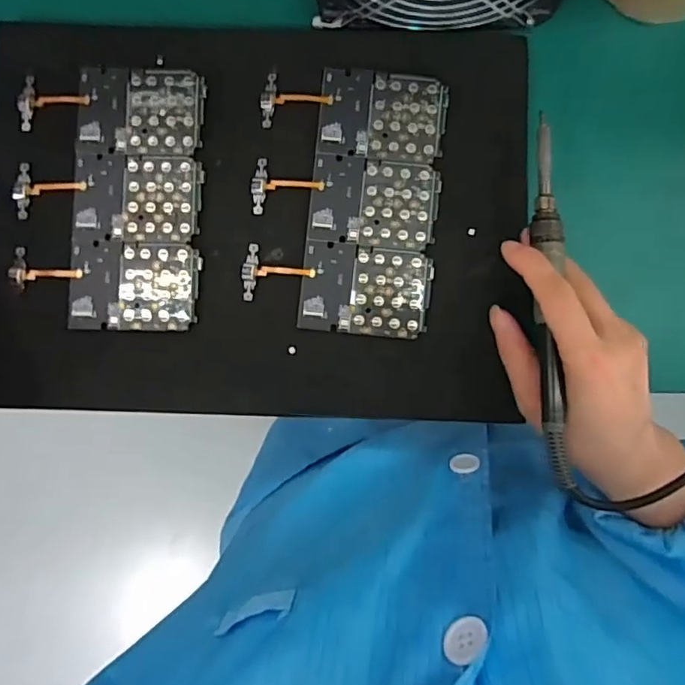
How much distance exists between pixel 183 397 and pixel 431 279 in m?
0.171

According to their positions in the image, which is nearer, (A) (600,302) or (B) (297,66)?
(A) (600,302)

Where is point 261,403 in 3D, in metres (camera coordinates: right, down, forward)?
(-0.050, 0.037, 0.349)

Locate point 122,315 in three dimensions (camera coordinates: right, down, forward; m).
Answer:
(-0.137, -0.018, 0.346)

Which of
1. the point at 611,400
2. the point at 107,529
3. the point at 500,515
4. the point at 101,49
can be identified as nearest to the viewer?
the point at 611,400

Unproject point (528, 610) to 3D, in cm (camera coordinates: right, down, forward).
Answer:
(8.2, 11.6, 24.5)

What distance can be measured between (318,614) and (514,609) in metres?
0.088

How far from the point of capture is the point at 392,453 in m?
0.402

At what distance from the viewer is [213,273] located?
0.347 metres

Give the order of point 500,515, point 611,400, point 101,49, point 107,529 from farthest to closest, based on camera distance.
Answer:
point 107,529
point 101,49
point 500,515
point 611,400

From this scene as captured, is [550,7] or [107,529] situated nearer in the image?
[550,7]

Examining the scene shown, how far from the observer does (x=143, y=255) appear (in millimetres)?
344

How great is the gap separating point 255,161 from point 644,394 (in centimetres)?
26.8

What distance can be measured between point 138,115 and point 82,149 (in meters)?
0.041

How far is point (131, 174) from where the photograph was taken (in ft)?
1.117

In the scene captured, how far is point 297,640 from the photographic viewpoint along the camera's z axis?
0.252 metres

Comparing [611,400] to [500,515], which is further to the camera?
[500,515]

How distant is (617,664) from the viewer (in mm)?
229

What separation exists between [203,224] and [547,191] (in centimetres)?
21.2

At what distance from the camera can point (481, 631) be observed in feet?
0.784

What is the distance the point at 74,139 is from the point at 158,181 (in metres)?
0.060

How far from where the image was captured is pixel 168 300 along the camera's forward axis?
34.4cm

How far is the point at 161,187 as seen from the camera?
0.341m
